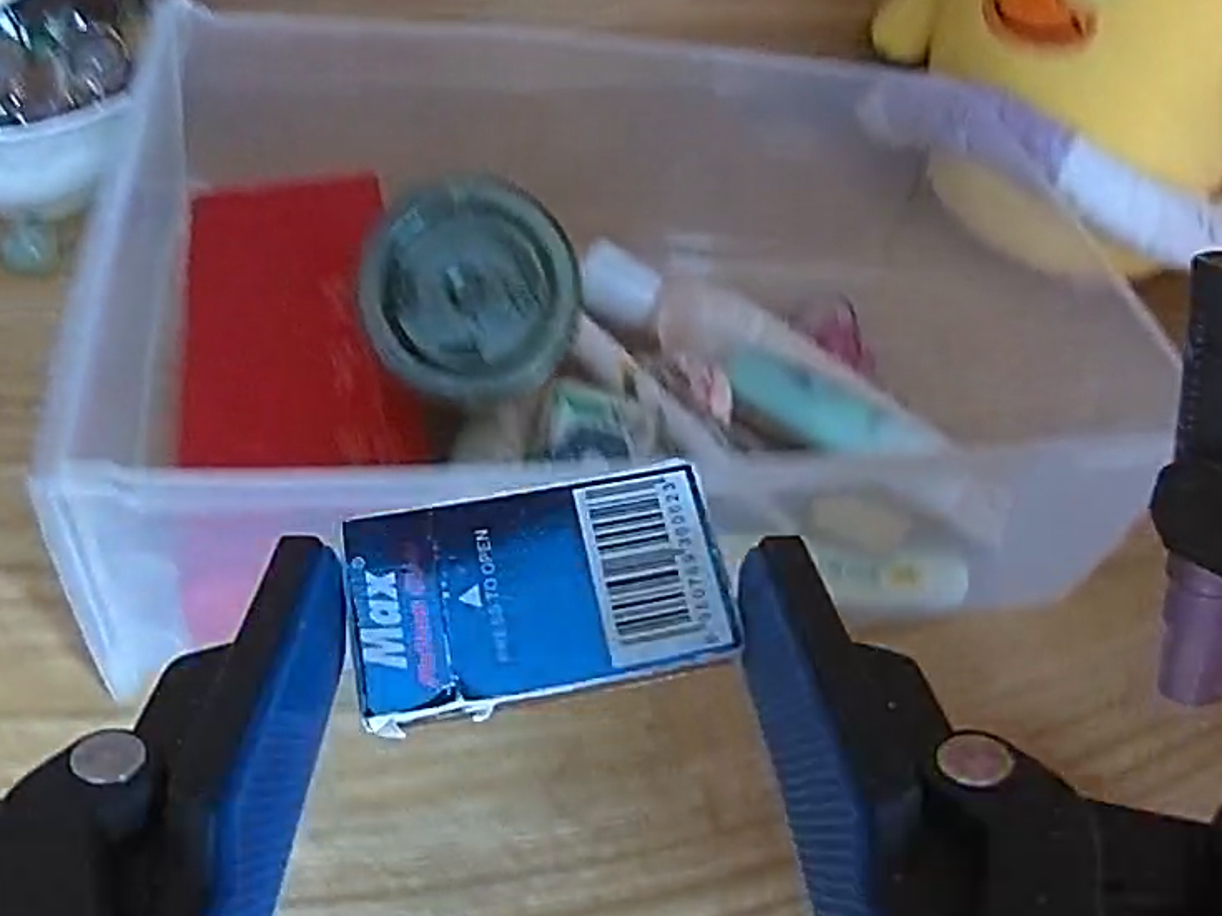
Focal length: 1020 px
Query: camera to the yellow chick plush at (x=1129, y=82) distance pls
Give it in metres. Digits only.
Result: 0.291
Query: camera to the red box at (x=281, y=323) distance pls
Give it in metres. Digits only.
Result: 0.236
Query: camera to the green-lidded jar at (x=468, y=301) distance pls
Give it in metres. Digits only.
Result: 0.180
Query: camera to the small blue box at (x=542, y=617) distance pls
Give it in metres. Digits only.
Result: 0.117
